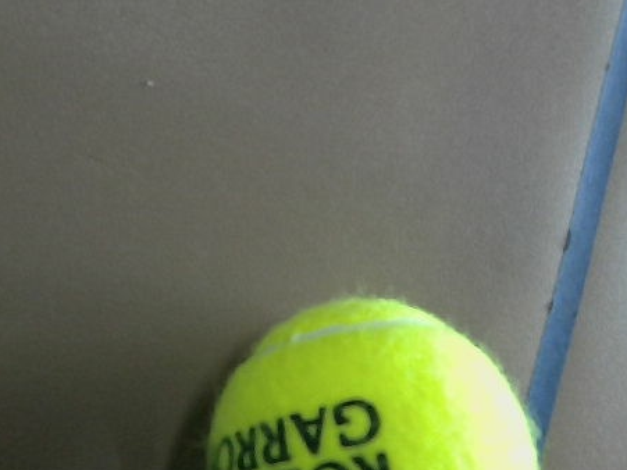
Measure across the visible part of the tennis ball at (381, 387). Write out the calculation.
Real span ≈ 5.9 cm
Opposite edges: (225, 387), (510, 387)
Span in the image = 510 − 225 = 285 px
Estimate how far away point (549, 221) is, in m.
0.20
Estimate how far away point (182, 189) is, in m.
0.17
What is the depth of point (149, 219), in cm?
16.2
